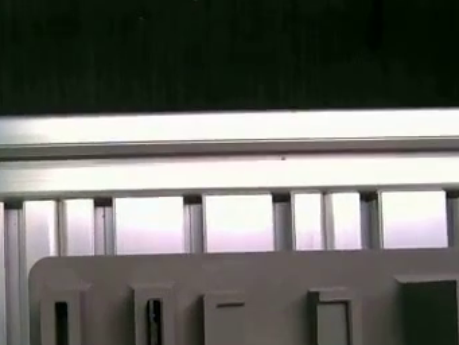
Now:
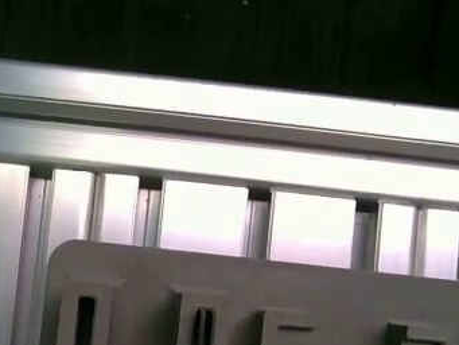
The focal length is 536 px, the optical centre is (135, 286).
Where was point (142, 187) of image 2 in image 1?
[97, 206]
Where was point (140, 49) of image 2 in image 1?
[99, 56]
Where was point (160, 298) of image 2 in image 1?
[122, 293]
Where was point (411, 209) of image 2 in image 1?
[318, 195]
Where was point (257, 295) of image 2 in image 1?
[198, 282]
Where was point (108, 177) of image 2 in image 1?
[68, 202]
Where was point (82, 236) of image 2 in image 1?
[53, 253]
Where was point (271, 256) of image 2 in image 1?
[207, 248]
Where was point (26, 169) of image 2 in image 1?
[0, 204]
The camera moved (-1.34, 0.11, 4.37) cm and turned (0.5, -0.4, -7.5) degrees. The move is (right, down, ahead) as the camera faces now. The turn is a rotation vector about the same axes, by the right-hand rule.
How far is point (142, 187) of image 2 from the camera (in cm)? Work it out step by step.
Match in image 1: (97, 206)
Lens distortion: small
Without the rotation = (97, 206) rotated by (-0.5, 0.4, 7.5) degrees = (111, 207)
Parallax in x = 111 − 142 = -31 px
Pixels from centre = 111 − 135 = -24 px
Depth = (focal length × move right − pixels from centre × move ahead) ÷ parallax = (536 × (-1.34) − (-24) × 4.37) ÷ (-31) = (-718.24 − (-104.88)) ÷ (-31) = -613.36 ÷ (-31) = 19.8 cm
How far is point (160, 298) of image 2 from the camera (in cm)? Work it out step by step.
Match in image 1: (122, 293)
Lens distortion: small
Without the rotation = (122, 293) rotated by (-0.5, 0.4, 7.5) degrees = (125, 296)
Parallax in x = 125 − 160 = -35 px
Pixels from centre = 125 − 135 = -10 px
Depth = (focal length × move right − pixels from centre × move ahead) ÷ parallax = (536 × (-1.34) − (-10) × 4.37) ÷ (-35) = (-718.24 − (-43.7)) ÷ (-35) = -674.54 ÷ (-35) = 19.3 cm
